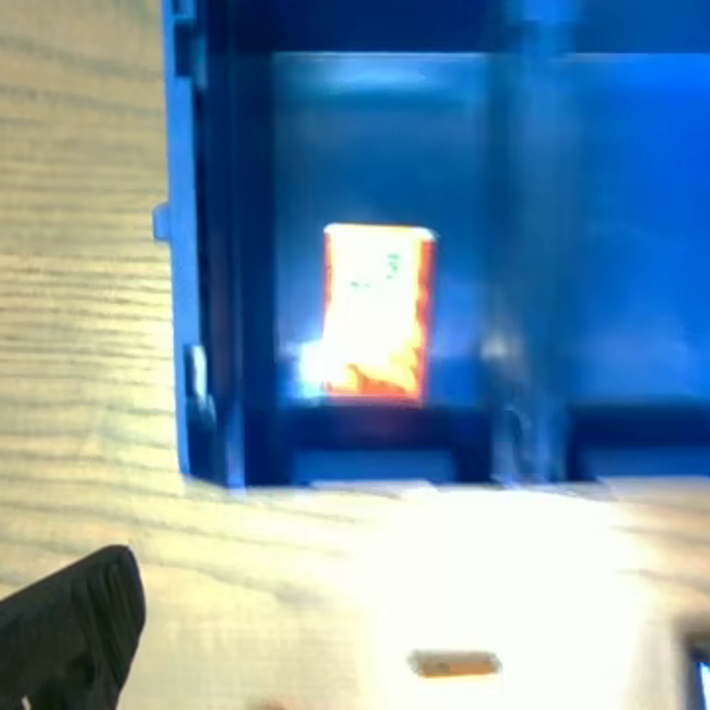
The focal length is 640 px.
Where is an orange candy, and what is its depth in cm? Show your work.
Pixel: (375, 312)
Edges: (372, 401), (381, 226)
Size in pixels = √((381 - 372)² + (401 - 226)²) = 175 px
Actual size ≈ 5.8 cm
Distance = focal length × actual size / size in pixels = 640 × 5.8 / 175 = 21.2 cm
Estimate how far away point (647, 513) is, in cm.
26.0
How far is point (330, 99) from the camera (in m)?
0.247
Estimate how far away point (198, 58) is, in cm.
17.1
